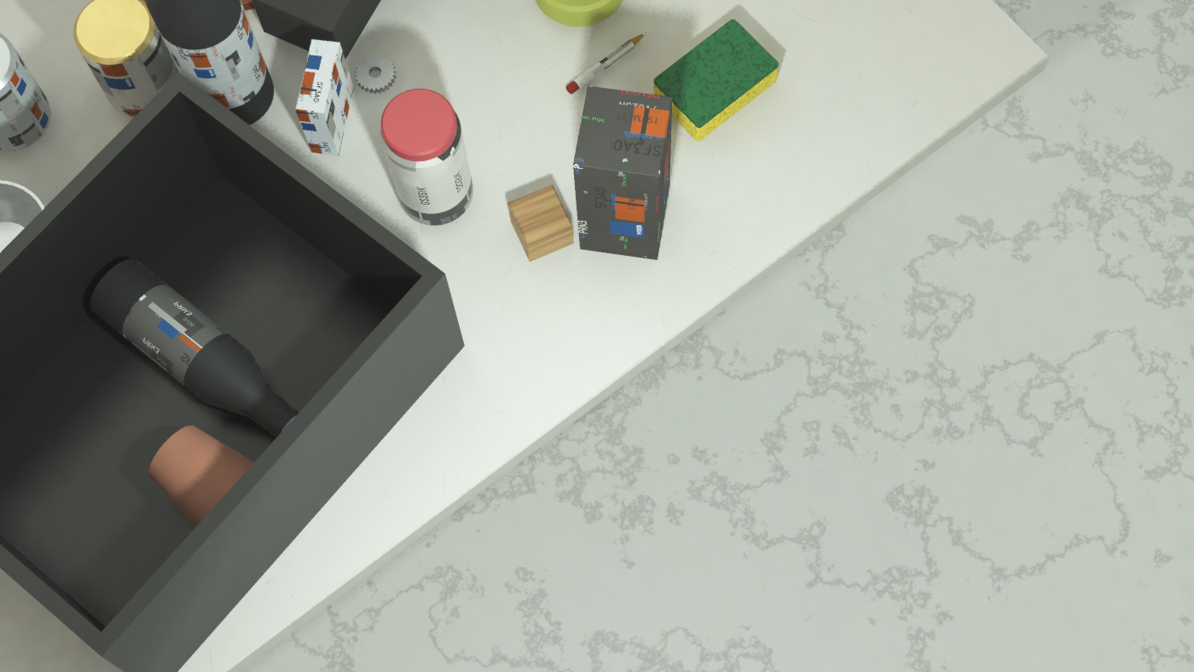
Tell me the distance between the point at [79, 27] and the gear @ [373, 66]. Use a full sentence.
The real-world distance between the point at [79, 27] and the gear @ [373, 66] is approximately 0.27 metres.
Give an estimate of the distance between the cube @ [541, 223] and the can @ [124, 52]. Use a full sentence.
From the cube @ [541, 223] to the can @ [124, 52] it is 0.40 metres.
What distance is the box @ [623, 171] from the camera at? Use a full sentence.
The distance between the lens and the box @ [623, 171] is 1.49 metres.
